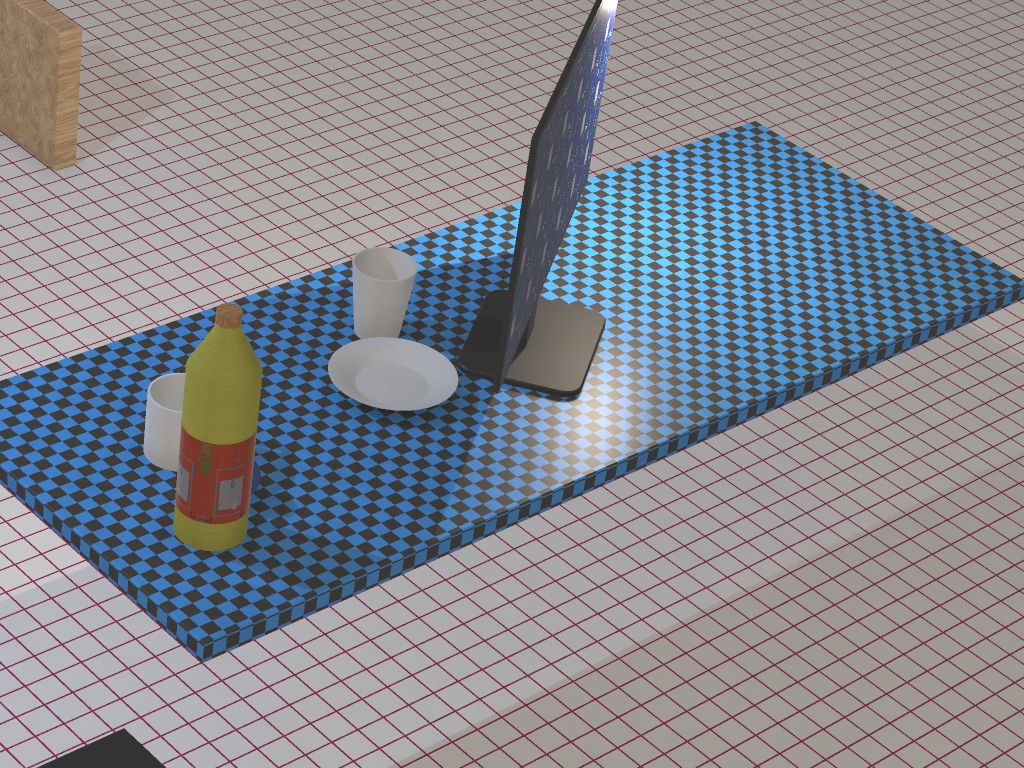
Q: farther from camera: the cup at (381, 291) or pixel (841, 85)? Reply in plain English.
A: The farther one is pixel (841, 85).
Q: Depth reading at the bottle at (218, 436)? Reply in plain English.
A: I'd estimate 3.15 m.
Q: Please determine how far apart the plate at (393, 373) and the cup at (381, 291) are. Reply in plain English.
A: Approximately 0.11 m.
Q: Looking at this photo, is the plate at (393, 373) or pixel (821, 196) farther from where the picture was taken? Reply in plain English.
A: Pixel (821, 196) is further.
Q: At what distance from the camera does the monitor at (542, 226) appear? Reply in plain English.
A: That's 3.46 m.
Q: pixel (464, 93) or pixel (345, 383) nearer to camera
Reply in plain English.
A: The closer one is pixel (345, 383).
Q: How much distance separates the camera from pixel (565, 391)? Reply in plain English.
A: Close to 3.61 m.
